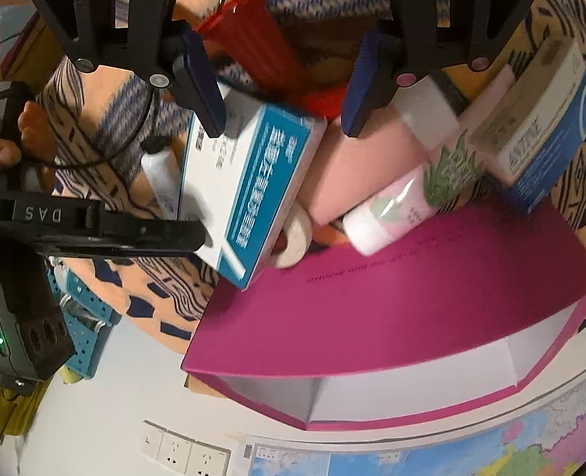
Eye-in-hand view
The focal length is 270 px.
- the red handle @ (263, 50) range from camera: 3.7 inches
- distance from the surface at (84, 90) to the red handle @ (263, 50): 6.0 inches
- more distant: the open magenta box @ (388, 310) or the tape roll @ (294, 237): the tape roll
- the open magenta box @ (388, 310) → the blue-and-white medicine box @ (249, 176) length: 4.2 inches
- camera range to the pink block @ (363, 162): 5.1 inches
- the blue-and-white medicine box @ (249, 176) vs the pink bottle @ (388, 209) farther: the pink bottle
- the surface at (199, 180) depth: 5.6 inches
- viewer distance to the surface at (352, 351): 5.3 inches
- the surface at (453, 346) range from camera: 4.2 inches
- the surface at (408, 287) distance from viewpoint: 5.8 inches
